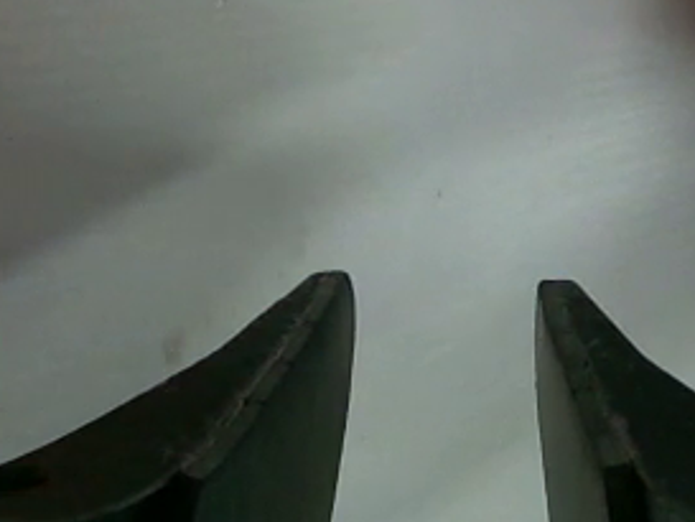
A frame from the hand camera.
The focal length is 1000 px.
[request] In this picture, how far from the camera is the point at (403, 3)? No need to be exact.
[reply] 18 cm
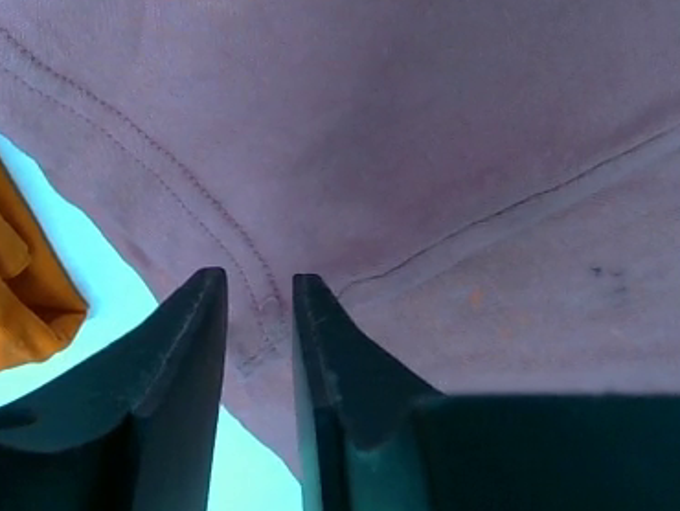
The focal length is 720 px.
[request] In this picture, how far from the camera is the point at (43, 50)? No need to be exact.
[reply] 15 cm
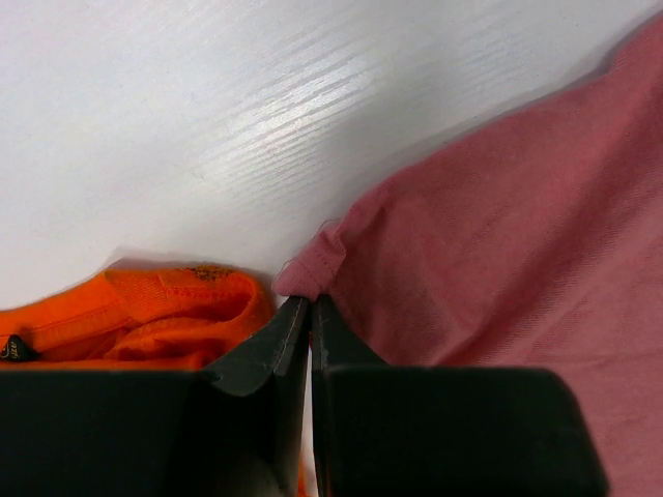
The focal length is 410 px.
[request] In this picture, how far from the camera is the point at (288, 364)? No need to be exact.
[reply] 9 cm
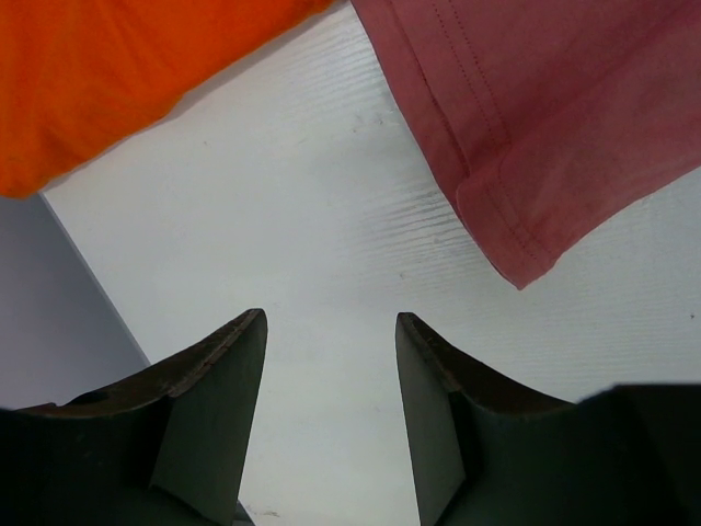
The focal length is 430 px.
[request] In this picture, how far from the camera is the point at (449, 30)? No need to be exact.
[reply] 17 cm
